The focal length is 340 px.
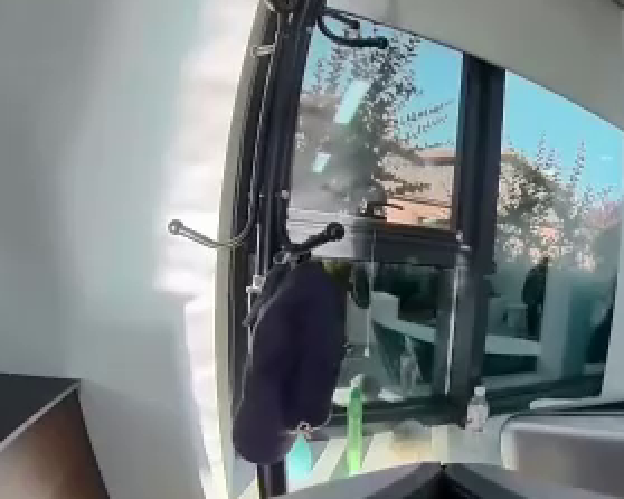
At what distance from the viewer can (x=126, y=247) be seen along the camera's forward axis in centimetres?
67.6

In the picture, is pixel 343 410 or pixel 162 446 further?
pixel 343 410

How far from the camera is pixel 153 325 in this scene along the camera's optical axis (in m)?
0.678

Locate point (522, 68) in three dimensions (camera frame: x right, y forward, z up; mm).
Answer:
(694, 1006, 692)

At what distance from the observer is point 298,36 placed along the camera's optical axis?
0.467 metres

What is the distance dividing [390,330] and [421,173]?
0.545 meters

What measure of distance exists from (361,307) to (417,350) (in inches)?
10.59

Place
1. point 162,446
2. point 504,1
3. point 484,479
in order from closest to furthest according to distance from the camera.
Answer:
point 484,479
point 162,446
point 504,1

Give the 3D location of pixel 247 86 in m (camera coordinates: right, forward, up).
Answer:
(-0.145, 0.715, 0.335)

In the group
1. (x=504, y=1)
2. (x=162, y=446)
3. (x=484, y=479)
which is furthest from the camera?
(x=504, y=1)

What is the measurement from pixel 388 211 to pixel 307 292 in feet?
2.487

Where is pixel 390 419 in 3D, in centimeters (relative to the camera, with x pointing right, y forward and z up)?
(23.7, 102.8, -57.3)

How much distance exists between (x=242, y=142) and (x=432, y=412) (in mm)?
1020

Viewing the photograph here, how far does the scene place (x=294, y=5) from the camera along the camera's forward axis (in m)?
0.453

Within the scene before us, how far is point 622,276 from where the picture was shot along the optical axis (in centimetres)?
109.0

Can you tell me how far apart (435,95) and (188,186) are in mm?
860

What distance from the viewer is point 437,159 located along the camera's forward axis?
3.576ft

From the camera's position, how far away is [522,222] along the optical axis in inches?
43.44

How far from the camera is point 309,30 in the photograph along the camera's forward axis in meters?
0.468

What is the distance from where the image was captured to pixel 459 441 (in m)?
0.897

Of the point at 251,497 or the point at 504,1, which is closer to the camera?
the point at 251,497

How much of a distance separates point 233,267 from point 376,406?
734 mm

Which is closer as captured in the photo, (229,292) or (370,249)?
(229,292)
